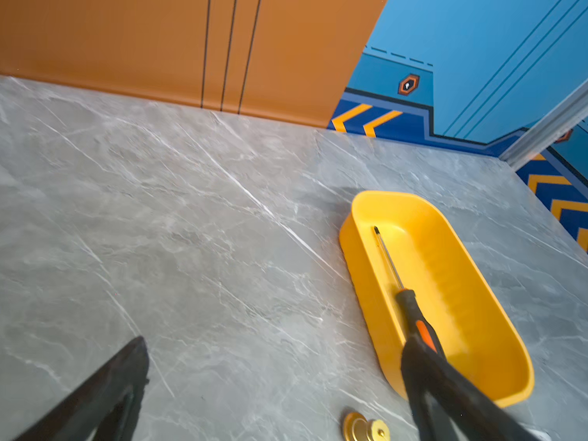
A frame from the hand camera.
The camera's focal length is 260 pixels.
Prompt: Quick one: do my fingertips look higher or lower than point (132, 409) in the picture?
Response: Higher

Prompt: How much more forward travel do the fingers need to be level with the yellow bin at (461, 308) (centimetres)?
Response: 19.4 cm

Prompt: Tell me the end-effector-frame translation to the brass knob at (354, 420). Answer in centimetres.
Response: 7.4 cm to the right, 19.8 cm down, 7.4 cm forward

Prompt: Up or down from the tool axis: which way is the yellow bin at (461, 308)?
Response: Down

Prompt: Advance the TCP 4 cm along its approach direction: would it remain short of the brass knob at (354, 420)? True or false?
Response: True

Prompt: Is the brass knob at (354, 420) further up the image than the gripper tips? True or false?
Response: False

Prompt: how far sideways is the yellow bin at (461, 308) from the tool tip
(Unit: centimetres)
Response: 25.2 cm to the right

